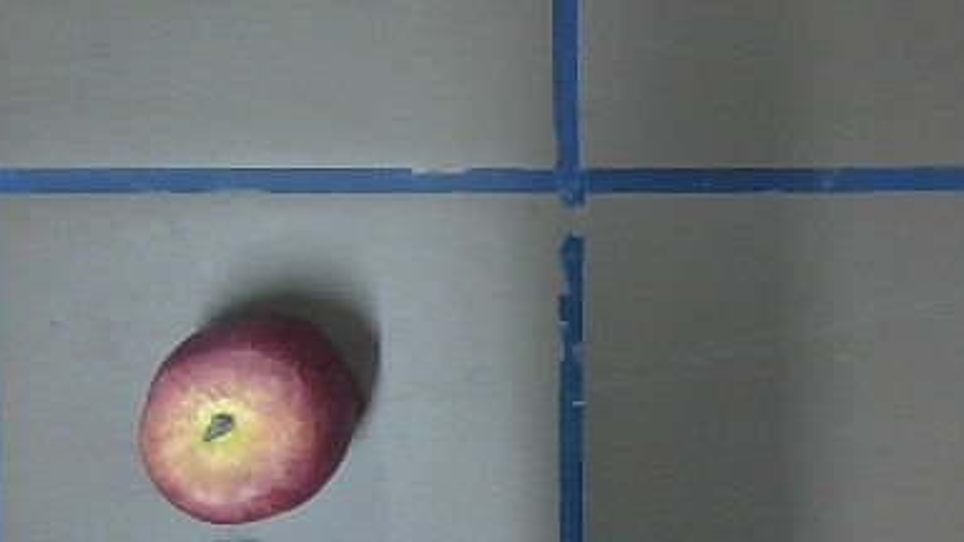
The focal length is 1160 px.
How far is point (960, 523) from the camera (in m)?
0.476
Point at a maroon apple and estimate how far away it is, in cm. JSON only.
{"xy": [252, 405], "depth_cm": 41.8}
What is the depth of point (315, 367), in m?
0.433
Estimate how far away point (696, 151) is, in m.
0.464
